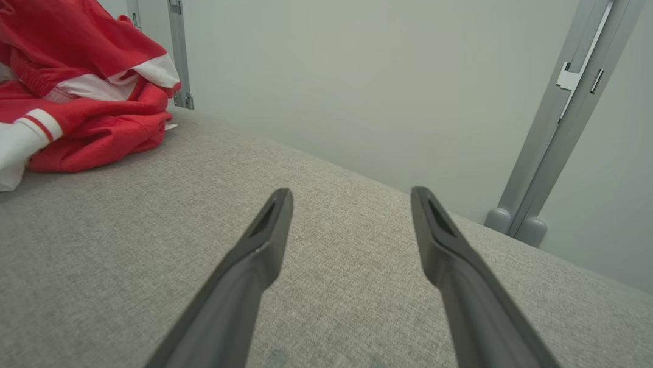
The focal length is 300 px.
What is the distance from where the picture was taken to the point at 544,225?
491 millimetres

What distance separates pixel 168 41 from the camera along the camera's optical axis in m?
0.87

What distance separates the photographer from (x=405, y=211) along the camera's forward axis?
27.3 cm

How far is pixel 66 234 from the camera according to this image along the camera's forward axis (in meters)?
0.20

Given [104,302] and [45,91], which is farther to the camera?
[45,91]

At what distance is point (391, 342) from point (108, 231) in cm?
18.8

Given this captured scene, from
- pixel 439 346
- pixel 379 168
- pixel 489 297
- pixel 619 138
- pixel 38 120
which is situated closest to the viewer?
pixel 489 297

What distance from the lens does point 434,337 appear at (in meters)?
0.15

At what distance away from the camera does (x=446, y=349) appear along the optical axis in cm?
14.9

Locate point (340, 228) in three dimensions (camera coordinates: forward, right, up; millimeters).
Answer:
(229, 12, -33)

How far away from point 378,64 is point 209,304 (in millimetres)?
576

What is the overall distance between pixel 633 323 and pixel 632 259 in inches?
15.15

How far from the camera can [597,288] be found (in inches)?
8.14

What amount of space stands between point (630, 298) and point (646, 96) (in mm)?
340

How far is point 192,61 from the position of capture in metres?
0.90

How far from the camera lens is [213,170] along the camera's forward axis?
288 millimetres

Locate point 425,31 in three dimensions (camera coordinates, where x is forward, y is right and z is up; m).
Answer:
(0.497, 0.171, 0.262)

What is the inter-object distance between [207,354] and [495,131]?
54.0cm

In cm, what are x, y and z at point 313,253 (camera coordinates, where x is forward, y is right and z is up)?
(20.0, -0.8, -4.6)

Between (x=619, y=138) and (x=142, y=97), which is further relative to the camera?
(x=619, y=138)

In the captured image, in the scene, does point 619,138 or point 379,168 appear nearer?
point 619,138

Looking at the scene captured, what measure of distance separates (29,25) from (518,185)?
2.166ft

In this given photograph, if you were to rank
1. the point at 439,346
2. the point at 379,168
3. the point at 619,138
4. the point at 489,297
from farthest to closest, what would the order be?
the point at 379,168 → the point at 619,138 → the point at 439,346 → the point at 489,297
